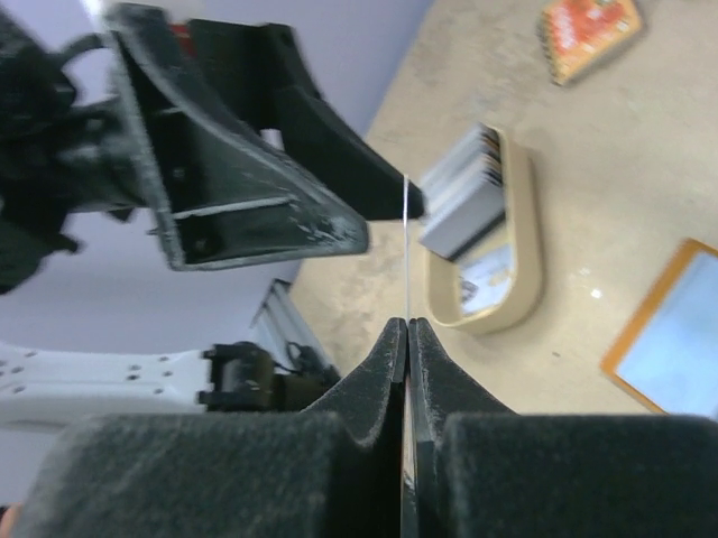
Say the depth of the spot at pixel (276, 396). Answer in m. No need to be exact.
Maybe 0.53 m.
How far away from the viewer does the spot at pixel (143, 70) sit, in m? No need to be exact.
I'd estimate 0.19 m.
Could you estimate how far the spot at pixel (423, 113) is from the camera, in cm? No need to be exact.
Its depth is about 62 cm.
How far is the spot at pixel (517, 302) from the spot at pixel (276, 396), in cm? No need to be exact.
29 cm
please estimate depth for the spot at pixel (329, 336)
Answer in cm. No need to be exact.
65 cm from the camera.
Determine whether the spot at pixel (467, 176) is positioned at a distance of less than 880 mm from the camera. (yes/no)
Yes
